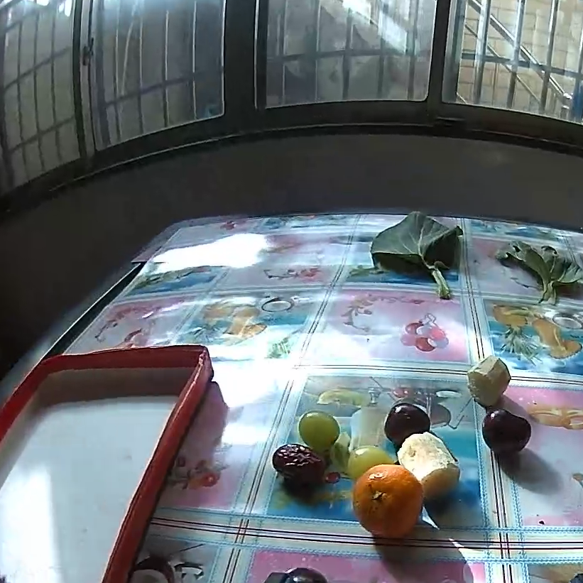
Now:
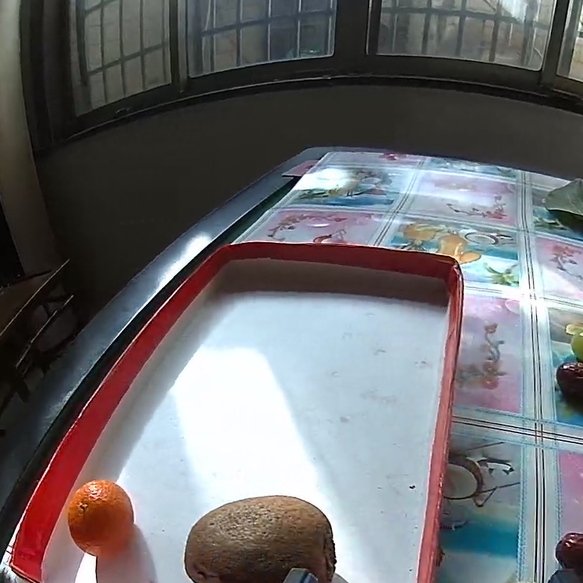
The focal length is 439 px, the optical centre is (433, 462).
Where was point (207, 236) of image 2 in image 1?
[48, 344]
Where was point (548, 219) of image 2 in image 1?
[369, 264]
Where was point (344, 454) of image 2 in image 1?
[77, 564]
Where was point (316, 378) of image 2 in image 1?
[76, 491]
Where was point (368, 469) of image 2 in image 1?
[89, 578]
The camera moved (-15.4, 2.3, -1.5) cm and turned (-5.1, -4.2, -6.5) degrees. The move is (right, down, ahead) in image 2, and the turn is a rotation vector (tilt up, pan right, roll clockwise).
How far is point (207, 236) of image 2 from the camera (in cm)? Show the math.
In image 1: (48, 344)
Lens distortion: too large to triangulate
Depth ≈ 36.7 cm
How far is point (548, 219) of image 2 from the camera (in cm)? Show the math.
In image 1: (369, 264)
Lens distortion: too large to triangulate
Depth ≈ 46.6 cm
